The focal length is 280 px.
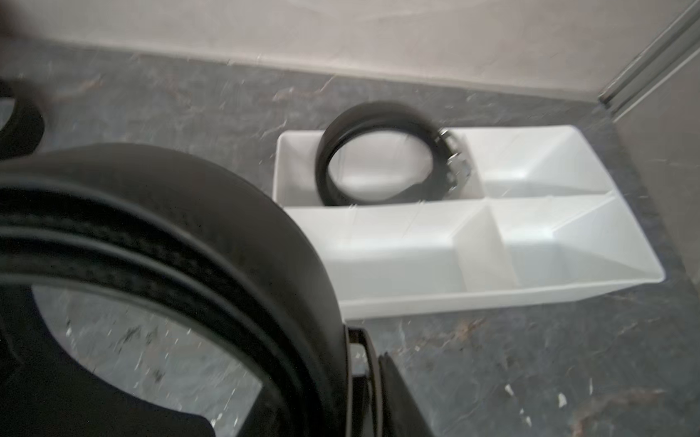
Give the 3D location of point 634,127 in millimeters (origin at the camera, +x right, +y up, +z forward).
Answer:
(444, 134, 450)

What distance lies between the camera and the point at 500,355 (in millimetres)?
278

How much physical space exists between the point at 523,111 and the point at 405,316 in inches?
13.88

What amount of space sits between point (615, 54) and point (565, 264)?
34.5 centimetres

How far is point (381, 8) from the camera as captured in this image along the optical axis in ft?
1.277

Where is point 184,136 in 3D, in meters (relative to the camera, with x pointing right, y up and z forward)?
(-0.214, 0.099, 0.350)

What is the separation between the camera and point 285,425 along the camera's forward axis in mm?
63

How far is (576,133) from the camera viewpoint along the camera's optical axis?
0.336m

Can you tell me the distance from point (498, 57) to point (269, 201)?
502mm

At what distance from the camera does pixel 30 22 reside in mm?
395

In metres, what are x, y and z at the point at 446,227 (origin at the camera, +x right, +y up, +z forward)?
(0.101, -0.008, 0.300)

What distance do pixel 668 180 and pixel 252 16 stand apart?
62.7 cm

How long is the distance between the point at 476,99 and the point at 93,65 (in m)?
0.568

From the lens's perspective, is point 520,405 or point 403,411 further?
point 520,405

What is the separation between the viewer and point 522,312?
298 millimetres

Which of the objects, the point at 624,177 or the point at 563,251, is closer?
the point at 563,251

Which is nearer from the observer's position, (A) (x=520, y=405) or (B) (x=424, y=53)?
(A) (x=520, y=405)

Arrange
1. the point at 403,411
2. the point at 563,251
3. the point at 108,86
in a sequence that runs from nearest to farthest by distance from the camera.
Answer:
the point at 403,411
the point at 563,251
the point at 108,86

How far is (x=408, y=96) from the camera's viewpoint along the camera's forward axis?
0.420m

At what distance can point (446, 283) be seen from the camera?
30.2cm

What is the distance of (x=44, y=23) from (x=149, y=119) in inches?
10.04

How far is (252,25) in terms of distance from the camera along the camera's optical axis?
409 millimetres

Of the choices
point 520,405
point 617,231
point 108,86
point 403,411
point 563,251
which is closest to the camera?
point 403,411
